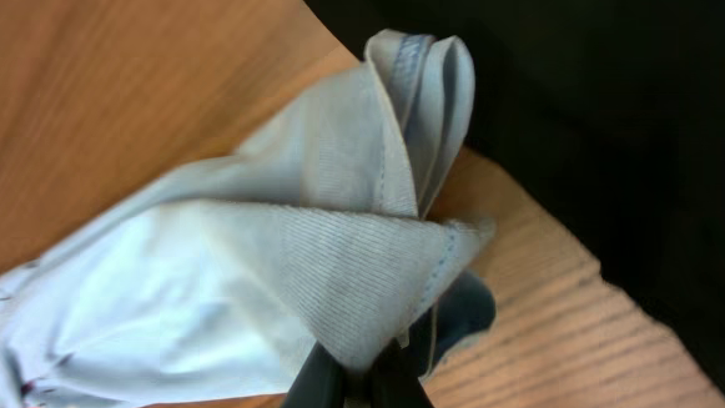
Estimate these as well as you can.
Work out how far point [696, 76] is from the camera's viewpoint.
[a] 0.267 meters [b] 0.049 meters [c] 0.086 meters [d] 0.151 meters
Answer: d
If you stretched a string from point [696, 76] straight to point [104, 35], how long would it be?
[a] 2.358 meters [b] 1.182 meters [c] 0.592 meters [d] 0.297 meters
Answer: d
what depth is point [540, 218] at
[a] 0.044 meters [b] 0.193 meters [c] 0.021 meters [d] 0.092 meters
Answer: b
